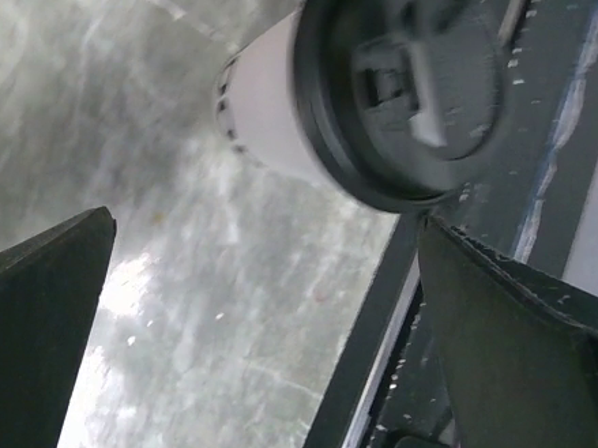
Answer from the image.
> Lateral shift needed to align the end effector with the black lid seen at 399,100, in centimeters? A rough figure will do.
Right 4 cm
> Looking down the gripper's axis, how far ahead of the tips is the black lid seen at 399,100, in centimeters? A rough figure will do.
4 cm
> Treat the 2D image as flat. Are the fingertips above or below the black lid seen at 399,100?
Below
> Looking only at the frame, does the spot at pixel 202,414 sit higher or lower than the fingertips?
Lower
